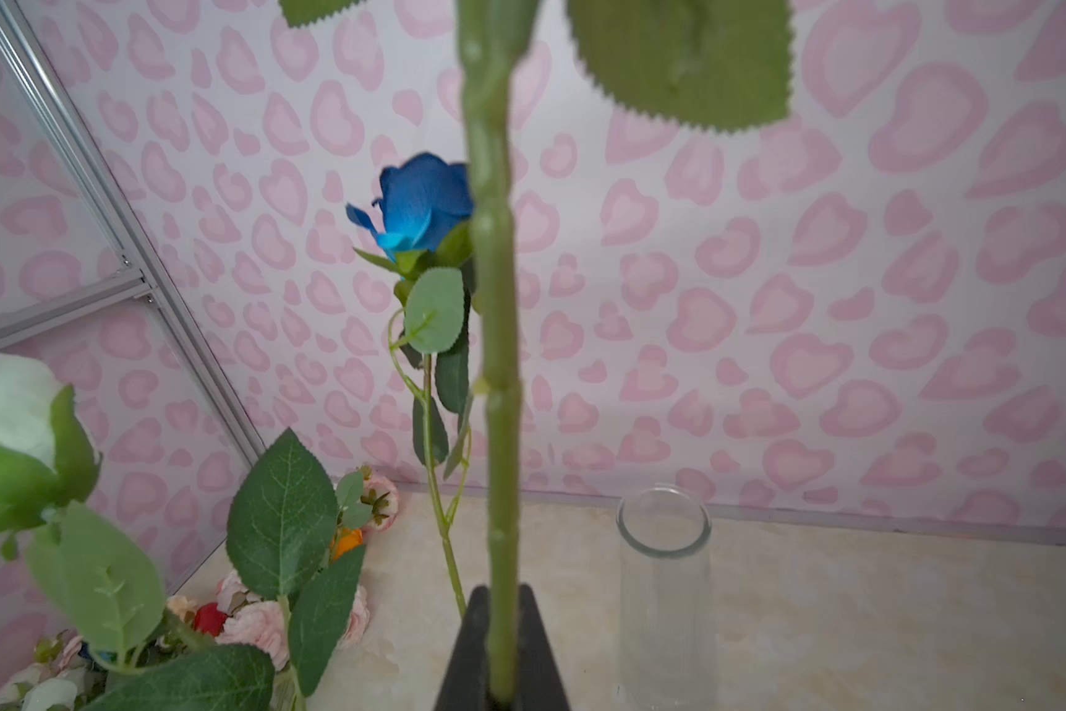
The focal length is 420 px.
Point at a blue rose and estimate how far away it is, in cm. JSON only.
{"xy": [425, 202], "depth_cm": 17.9}
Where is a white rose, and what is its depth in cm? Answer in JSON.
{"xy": [17, 390], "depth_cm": 14.8}
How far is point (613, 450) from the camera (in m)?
0.58
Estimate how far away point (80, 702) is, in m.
0.44
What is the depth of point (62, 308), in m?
0.55
